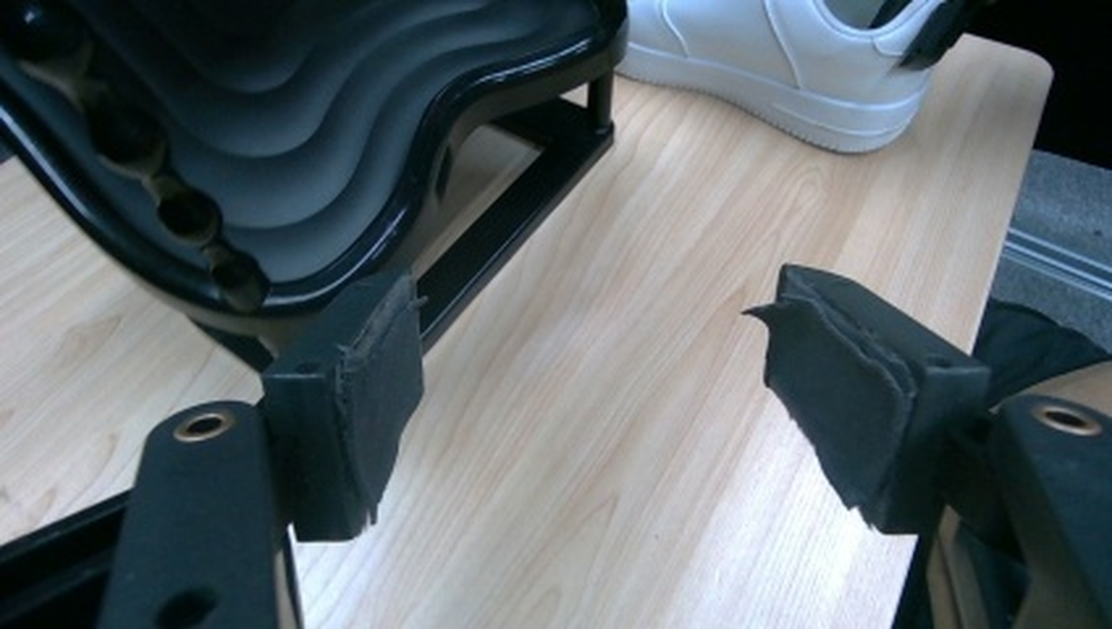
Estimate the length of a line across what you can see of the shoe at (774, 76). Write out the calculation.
True span ≈ 19.8 cm
Endpoints: (625, 76), (929, 76)
Apparent span = 929 − 625 = 304 px
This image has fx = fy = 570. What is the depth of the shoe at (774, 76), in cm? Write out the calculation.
Distance from the camera = focal length × true span ÷ apparent span = 570 × 19.8 ÷ 304 = 37.1 cm
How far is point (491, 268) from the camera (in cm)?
33.2
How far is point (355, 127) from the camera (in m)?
0.242
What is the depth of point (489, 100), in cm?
26.0
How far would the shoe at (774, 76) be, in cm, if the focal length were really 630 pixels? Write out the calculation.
Distance from the camera = focal length × true span ÷ apparent span = 630 × 19.8 ÷ 304 = 41.0 cm
